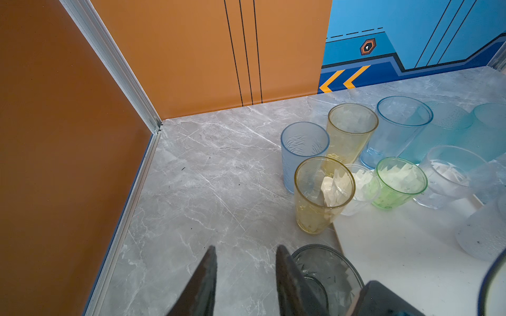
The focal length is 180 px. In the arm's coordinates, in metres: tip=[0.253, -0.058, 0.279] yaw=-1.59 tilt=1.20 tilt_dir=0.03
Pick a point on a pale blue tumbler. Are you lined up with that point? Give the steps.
Pale blue tumbler: at (404, 115)
Spot straight below the gripper: (264, 302)
Error right in the picture ≈ 0.307 m
Error up in the picture ≈ 0.264 m
Picture right, in the arm's axes = (cos(yaw), sin(yaw)) = (cos(-1.59), sin(-1.59)) = (-0.019, -1.000)
Picture up, in the arm's axes = (-sin(yaw), cos(yaw)) = (1.000, -0.019)
Move = error right × picture right + error up × picture up = 0.307 × (-0.019, -1.000) + 0.264 × (1.000, -0.019) = (0.258, -0.312) m
Goal = tip + move = (0.253, -0.058) + (0.258, -0.312) = (0.511, -0.370) m
Length of the move = √(0.258² + (-0.312)²) = 0.405 m
Lined up (within 0.02 m)? 0.405 ≥ 0.02, so no
